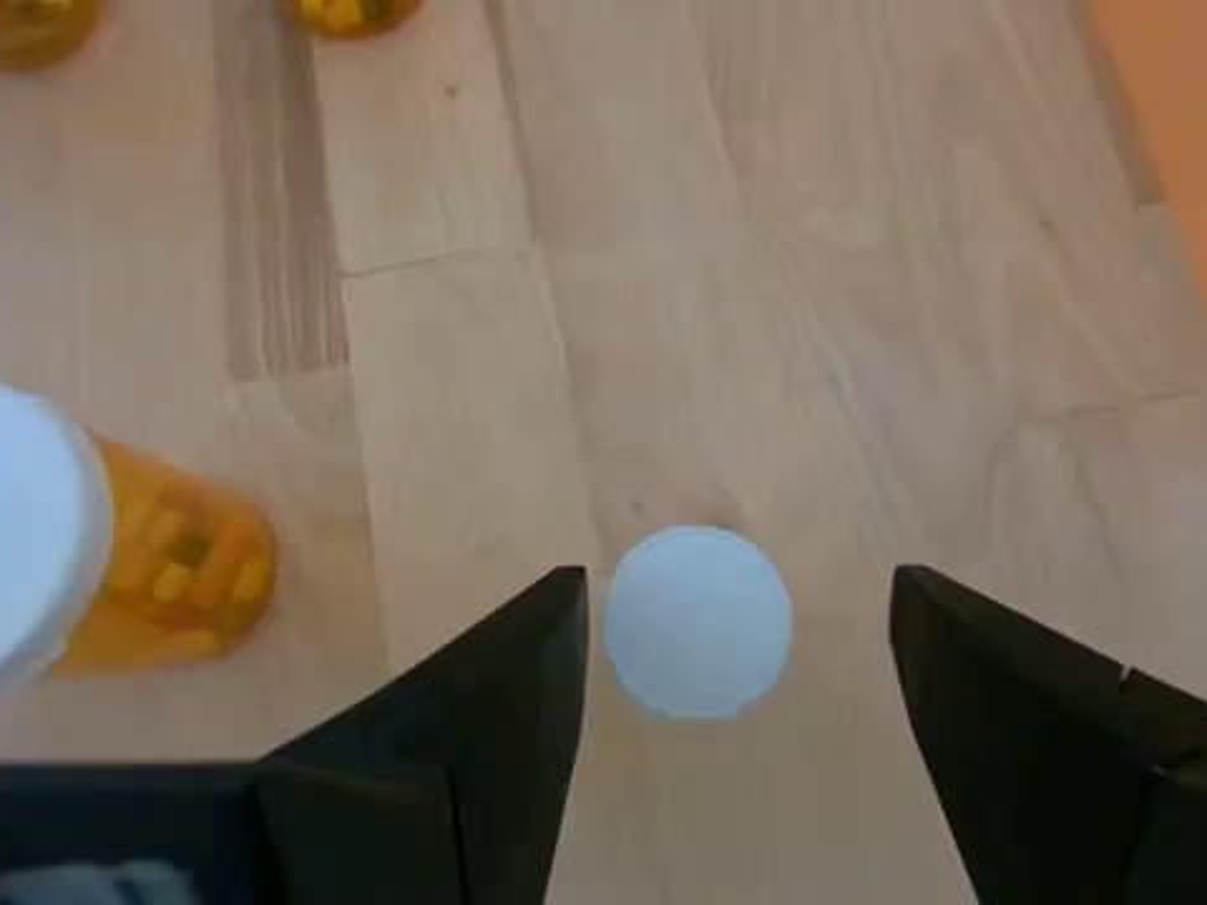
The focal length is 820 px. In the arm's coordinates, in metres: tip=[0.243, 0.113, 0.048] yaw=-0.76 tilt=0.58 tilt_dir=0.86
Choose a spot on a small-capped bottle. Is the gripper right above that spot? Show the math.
Small-capped bottle: pixel (697, 624)
Spot straight below the gripper: (738, 596)
Offset right in the image ≈ -0.006 m
Offset up in the image ≈ -0.004 m
Image right, in the arm's axes = (cos(yaw), sin(yaw)) = (cos(-0.76), sin(-0.76)) = (0.725, -0.689)
Image up, in the arm's axes = (-sin(yaw), cos(yaw)) = (0.689, 0.725)
Move = offset right × image right + offset up × image up = -0.006 × (0.725, -0.689) + (-0.004) × (0.689, 0.725) = (-0.007, 0.001) m
Target = tip + move = (0.243, 0.113) + (-0.007, 0.001) = (0.236, 0.114) m
Length of the move = √((-0.007)² + 0.001²) = 0.007 m
Lined up (within 0.02 m)? 0.007 < 0.02, so yes
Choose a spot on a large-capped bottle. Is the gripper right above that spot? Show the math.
Large-capped bottle: pixel (3, 544)
Spot straight below the gripper: (738, 596)
Offset right in the image ≈ -0.099 m
Offset up in the image ≈ 0.005 m
Image right, in the arm's axes = (cos(yaw), sin(yaw)) = (cos(-0.76), sin(-0.76)) = (0.725, -0.689)
Image up, in the arm's axes = (-sin(yaw), cos(yaw)) = (0.689, 0.725)
Move = offset right × image right + offset up × image up = -0.099 × (0.725, -0.689) + 0.005 × (0.689, 0.725) = (-0.068, 0.072) m
Target = tip + move = (0.243, 0.113) + (-0.068, 0.072) = (0.175, 0.185) m
Length of the move = √((-0.068)² + 0.072²) = 0.099 m
Lined up (within 0.02 m)? 0.099 ≥ 0.02, so no
